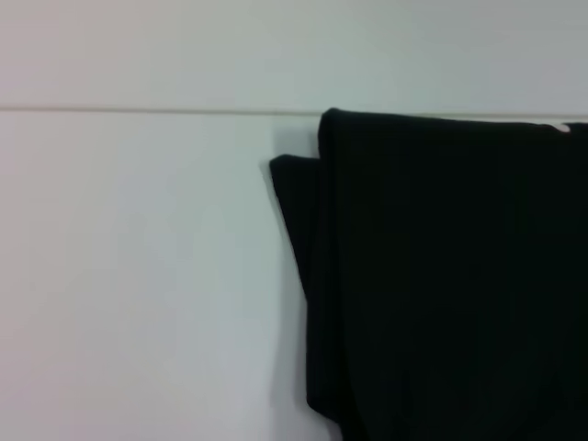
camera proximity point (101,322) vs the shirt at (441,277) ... point (101,322)
